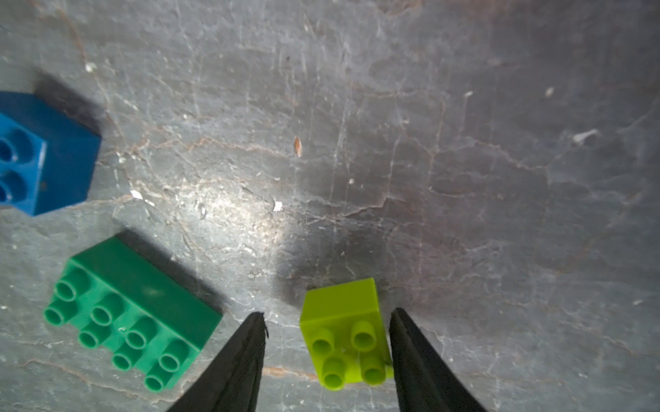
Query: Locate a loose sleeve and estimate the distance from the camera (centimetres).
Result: I can't find the loose sleeve in this picture.
